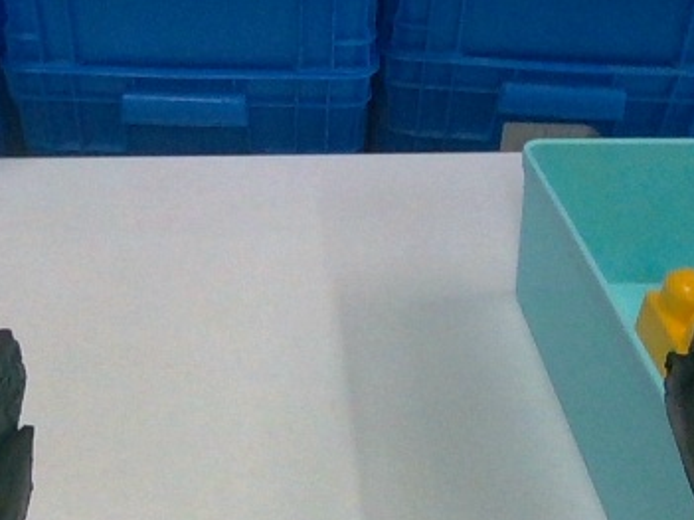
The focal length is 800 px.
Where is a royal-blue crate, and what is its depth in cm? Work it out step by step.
Position in the image: (74, 109)
Opposite edges: (18, 109), (364, 113)
Size in the image = sqrt((364 - 18)^2 + (113 - 109)^2) = 346 px
Real size ≈ 29.1 cm
Distance from the camera = focal length * real size / size in the image = 800 * 29.1 / 346 = 67.3 cm
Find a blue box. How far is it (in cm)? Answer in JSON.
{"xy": [437, 101], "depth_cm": 70.2}
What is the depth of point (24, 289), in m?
0.49
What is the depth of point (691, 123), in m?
0.70
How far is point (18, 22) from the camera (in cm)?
63.4
